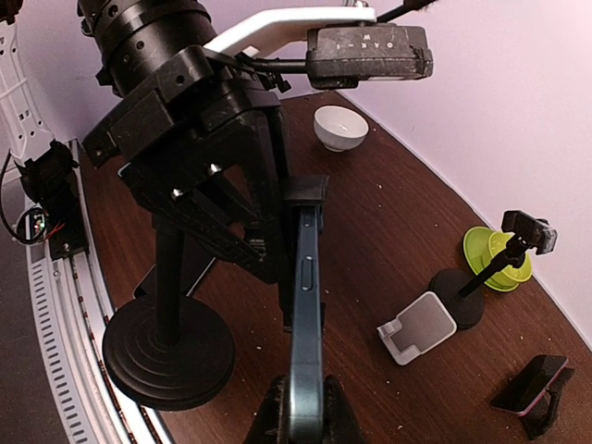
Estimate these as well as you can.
From this vantage point, how far off is pixel (124,189)?
19.9 in.
Camera distance of pixel (434,112)?
26.3 in.
Is pixel (352,385) nearer to the camera than pixel (103,49), or the other way round?
Pixel (103,49).
How far off is pixel (434,112) from pixel (103,49)?
28.0 in.
